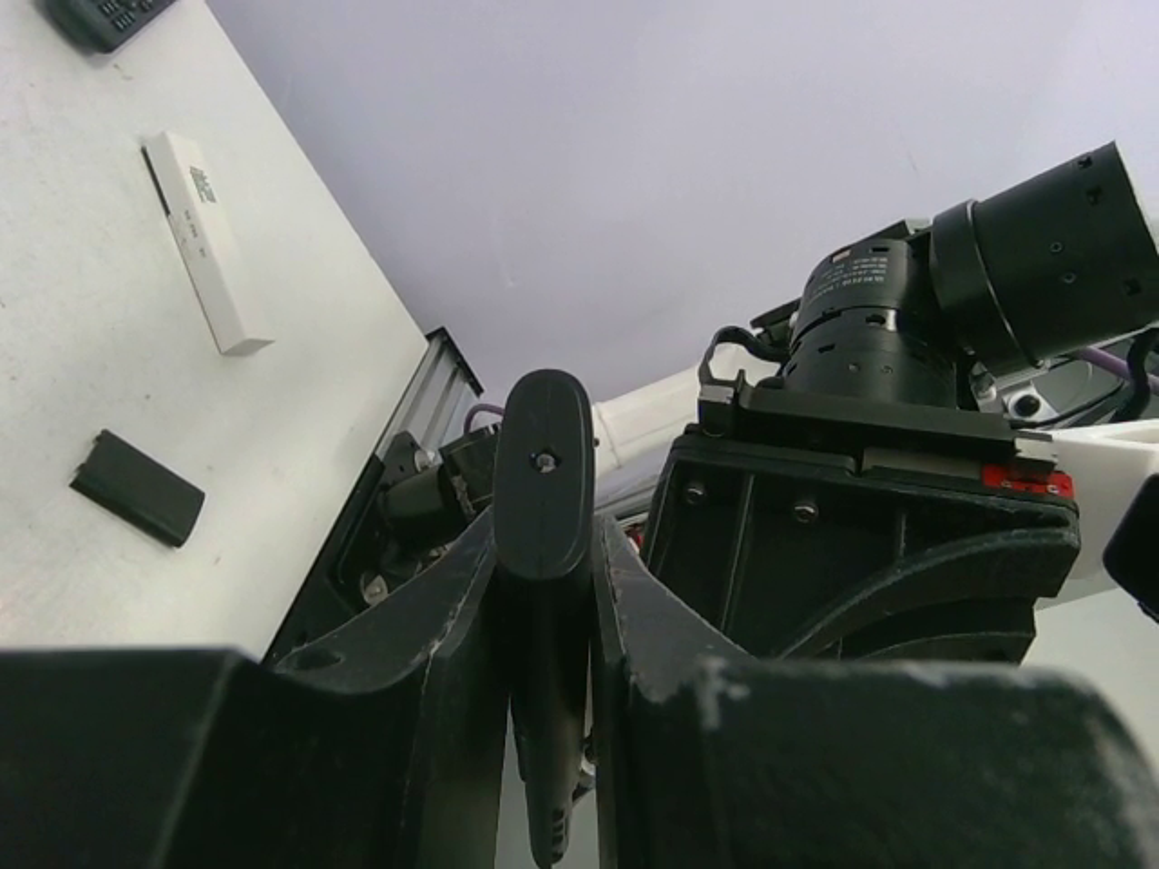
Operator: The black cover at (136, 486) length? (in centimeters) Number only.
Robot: 6.1
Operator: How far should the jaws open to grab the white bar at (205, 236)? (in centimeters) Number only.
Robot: 3.6
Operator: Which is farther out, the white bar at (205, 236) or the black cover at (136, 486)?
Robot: white bar
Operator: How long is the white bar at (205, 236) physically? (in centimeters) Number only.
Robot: 15.3
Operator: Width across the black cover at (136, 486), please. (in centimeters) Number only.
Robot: 3.6
